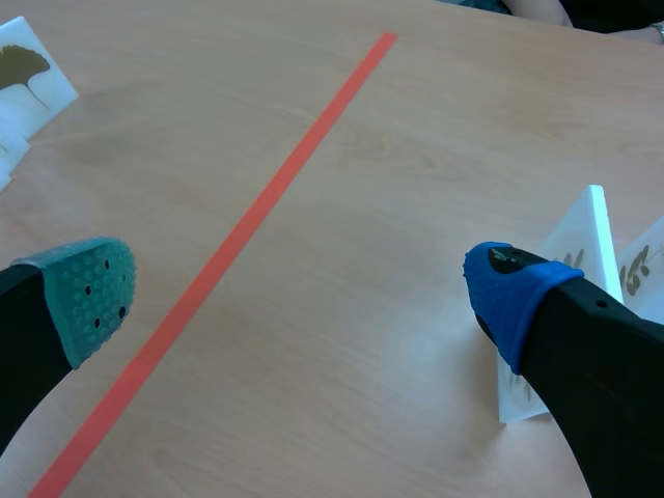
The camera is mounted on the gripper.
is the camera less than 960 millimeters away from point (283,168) yes
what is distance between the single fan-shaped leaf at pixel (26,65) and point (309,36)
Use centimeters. about 32.7 centimeters
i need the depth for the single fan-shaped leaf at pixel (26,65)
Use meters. about 0.429 meters
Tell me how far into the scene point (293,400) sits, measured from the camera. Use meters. about 0.302 meters
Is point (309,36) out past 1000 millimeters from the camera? no
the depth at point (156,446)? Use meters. about 0.290 meters
